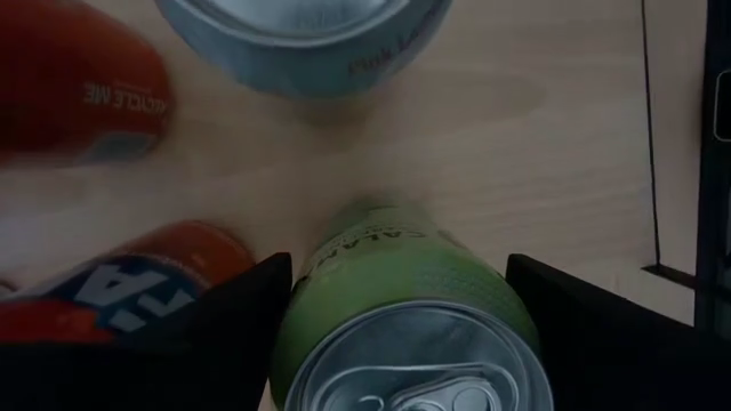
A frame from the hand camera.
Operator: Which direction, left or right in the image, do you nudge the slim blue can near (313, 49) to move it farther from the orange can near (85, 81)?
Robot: right
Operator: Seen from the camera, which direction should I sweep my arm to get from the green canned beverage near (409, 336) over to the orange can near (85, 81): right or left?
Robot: left
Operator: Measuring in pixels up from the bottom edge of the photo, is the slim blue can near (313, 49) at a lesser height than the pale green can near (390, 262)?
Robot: no
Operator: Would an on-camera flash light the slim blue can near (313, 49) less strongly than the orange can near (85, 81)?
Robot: no
